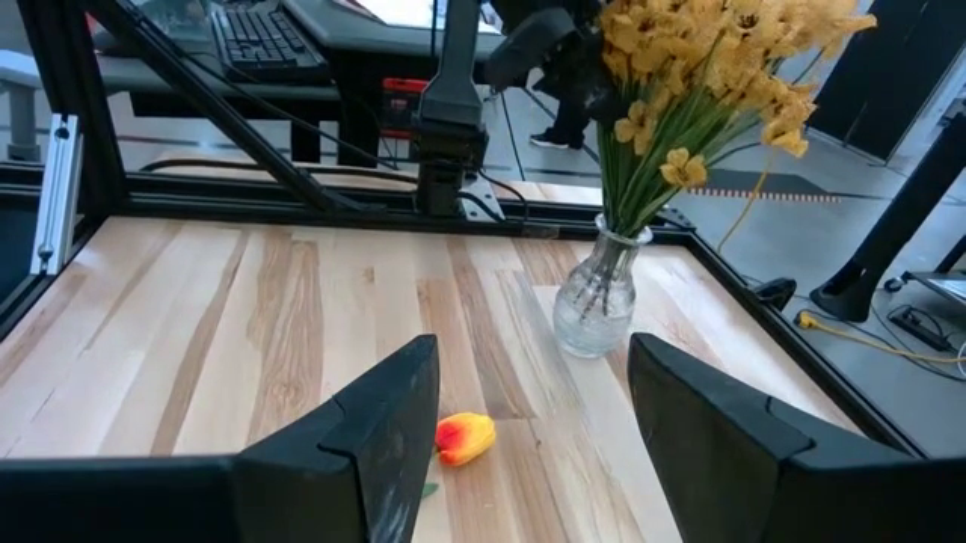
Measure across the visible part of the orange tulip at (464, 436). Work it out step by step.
Real span ≈ 3.5 cm
Endpoints: (464, 412), (464, 463)
Apparent span = 463 − 412 = 51 px
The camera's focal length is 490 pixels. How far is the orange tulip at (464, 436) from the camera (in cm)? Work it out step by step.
Depth = focal length × real span ÷ apparent span = 490 × 3.5 ÷ 51 = 33.6 cm
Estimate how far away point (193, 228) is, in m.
0.55
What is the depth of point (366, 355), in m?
0.43
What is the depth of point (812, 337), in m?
2.15
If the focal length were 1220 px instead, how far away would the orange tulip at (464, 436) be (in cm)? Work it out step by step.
Depth = focal length × real span ÷ apparent span = 1220 × 3.5 ÷ 51 = 83.7 cm
